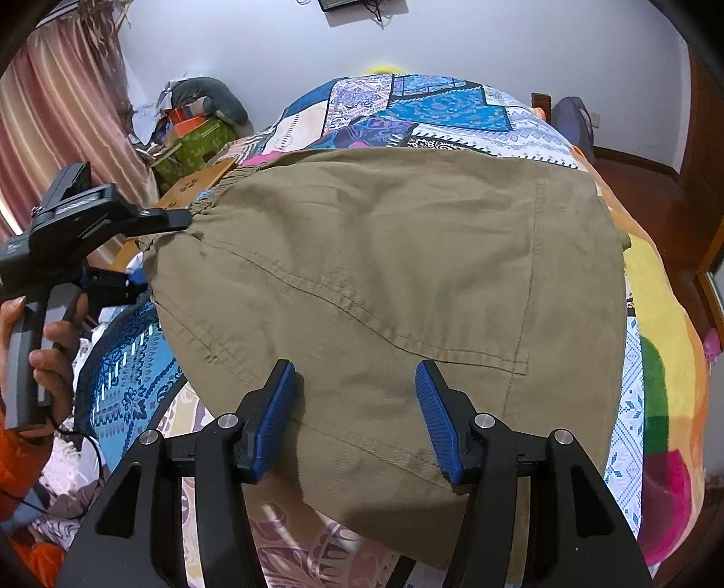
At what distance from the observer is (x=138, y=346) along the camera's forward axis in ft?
0.477

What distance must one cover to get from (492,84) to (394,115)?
1.224 m

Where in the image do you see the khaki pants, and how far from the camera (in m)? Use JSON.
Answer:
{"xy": [384, 281], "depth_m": 0.139}

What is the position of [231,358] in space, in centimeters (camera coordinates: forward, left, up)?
(11.9, 5.7, -2.7)

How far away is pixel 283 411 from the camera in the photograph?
8.9 centimetres

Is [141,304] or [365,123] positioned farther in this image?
[365,123]

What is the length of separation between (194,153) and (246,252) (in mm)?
1587

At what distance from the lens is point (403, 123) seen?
32.8cm

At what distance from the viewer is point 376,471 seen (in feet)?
0.286

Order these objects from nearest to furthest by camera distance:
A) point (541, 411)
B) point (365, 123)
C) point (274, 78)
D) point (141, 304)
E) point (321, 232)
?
point (541, 411) < point (321, 232) < point (141, 304) < point (365, 123) < point (274, 78)

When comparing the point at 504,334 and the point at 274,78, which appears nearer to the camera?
the point at 504,334

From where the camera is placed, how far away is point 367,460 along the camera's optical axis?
90mm

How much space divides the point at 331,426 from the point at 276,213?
0.137 meters

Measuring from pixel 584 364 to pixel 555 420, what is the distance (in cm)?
3.3

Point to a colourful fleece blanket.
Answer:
[661,362]

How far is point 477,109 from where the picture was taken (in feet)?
1.267

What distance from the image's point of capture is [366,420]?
10.0cm

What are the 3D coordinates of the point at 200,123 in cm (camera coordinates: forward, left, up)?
(124.3, 91.8, 105.9)

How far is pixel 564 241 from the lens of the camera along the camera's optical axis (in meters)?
0.142
